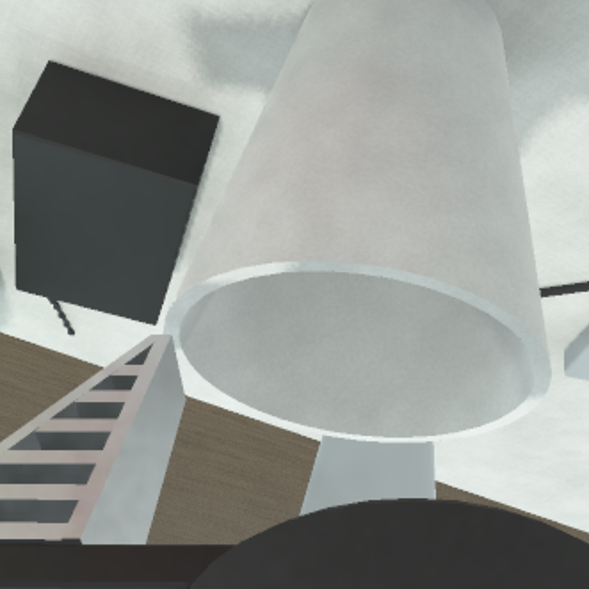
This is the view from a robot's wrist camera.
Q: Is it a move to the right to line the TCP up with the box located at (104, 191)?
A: no
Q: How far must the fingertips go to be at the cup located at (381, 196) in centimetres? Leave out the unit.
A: 3.2
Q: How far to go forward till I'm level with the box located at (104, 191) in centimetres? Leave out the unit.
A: 9.1
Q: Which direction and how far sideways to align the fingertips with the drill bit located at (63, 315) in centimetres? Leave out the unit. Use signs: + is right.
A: -15.5
